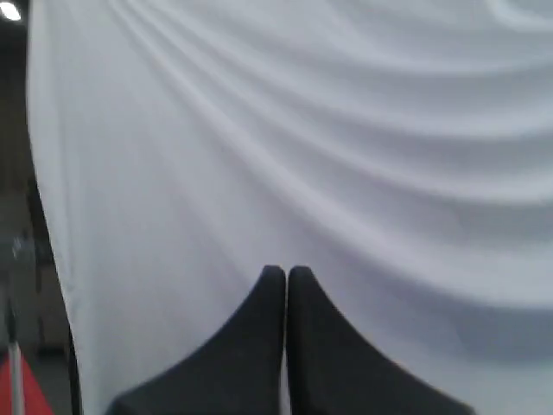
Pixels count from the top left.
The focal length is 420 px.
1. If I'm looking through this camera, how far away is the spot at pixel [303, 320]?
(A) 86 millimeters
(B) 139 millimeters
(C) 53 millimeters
A
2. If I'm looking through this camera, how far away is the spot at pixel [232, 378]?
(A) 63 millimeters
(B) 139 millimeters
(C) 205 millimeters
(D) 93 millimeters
A
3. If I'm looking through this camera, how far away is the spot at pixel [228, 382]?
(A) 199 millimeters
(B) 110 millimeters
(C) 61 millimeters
C
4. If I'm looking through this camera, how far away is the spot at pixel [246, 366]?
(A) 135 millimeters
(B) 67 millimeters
B
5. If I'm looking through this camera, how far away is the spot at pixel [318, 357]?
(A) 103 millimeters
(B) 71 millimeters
B
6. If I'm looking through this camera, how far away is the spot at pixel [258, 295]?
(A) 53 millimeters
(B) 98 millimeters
B
